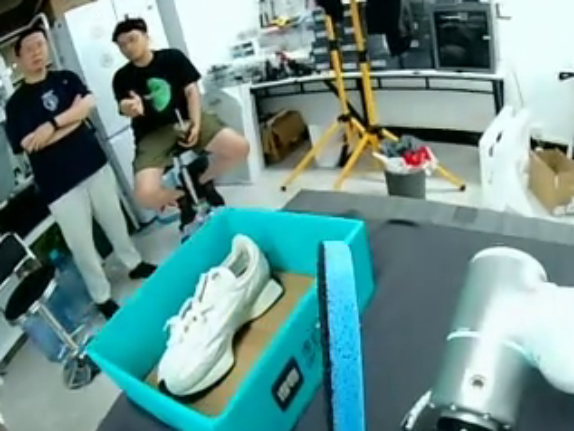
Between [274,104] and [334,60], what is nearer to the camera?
[334,60]

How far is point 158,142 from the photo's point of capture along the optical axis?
2.151m

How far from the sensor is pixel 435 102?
9.229 ft

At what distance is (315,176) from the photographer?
288.3cm

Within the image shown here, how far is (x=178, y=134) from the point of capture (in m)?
2.188

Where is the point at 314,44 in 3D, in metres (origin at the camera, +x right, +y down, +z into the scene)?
(0.144, -1.269, 2.619)

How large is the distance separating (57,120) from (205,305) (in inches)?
60.88

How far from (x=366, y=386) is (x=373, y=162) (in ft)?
8.005

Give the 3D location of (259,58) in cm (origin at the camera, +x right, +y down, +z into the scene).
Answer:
(-27.3, -135.2, 309.7)

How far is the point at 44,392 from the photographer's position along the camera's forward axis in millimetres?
1782

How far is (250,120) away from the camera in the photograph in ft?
9.816

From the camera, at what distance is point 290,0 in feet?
9.627

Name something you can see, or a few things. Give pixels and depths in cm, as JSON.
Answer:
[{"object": "insole", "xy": [341, 359], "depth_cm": 7.8}]

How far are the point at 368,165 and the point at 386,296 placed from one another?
89.74 inches

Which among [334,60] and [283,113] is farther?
[283,113]

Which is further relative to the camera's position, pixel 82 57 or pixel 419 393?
pixel 82 57

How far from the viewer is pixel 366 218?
84.0cm

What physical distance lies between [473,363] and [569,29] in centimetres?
266.3
